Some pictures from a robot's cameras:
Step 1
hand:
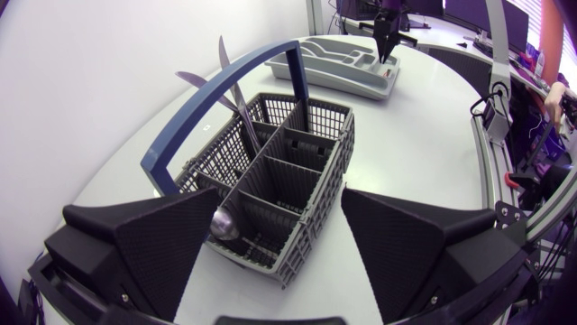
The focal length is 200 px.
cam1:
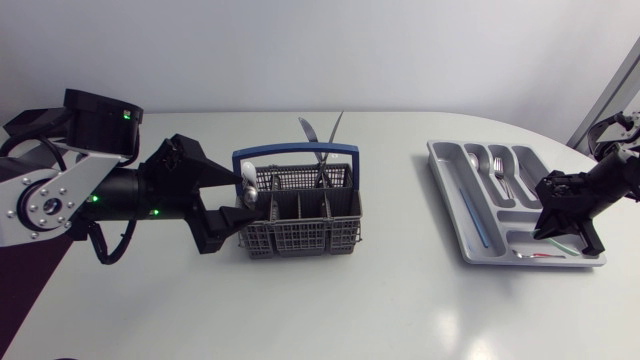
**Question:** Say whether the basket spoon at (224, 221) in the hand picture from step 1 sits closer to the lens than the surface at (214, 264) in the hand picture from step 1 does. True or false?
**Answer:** True.

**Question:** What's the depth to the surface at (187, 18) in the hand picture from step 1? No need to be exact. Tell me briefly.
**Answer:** Estimated at 57 cm.

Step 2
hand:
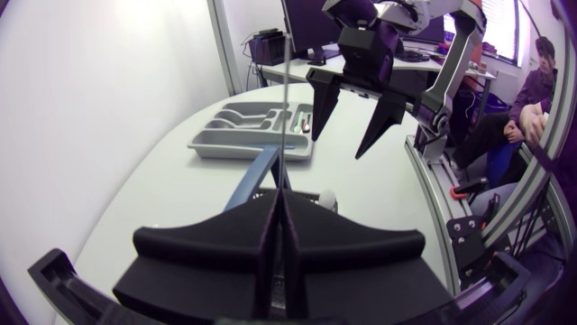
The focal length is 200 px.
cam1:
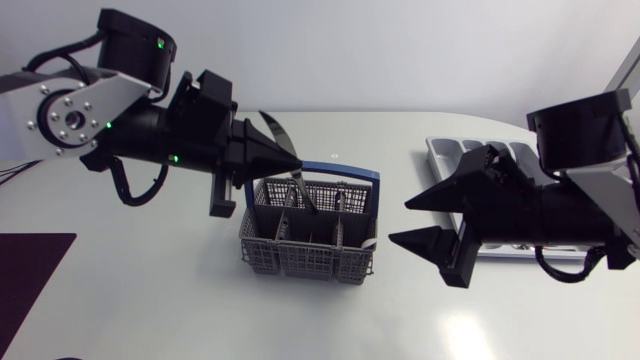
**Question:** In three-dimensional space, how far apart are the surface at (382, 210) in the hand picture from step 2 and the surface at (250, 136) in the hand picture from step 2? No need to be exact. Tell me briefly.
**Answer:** 40 cm or so.

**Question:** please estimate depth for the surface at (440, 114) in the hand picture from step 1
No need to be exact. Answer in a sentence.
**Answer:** It's 38 cm away.

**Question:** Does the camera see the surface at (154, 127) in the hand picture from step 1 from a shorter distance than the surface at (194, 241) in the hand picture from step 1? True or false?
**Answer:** False.

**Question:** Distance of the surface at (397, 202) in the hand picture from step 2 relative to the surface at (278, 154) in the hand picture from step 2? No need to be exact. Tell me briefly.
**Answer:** Somewhere around 30 cm.

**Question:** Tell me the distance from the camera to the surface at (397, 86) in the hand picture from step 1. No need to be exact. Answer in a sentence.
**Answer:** Its depth is about 49 cm.

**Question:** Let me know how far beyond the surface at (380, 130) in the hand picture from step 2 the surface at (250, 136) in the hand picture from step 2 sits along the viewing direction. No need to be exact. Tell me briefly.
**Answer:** About 38 cm further away.

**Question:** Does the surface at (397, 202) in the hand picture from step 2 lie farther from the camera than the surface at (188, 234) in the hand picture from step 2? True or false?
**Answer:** True.

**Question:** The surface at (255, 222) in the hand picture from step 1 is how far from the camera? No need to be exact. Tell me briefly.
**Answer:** Roughly 23 cm from the viewpoint.

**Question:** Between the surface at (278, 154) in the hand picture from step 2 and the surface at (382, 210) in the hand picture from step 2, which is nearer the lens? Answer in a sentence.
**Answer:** The surface at (278, 154) in the hand picture from step 2 is in front.

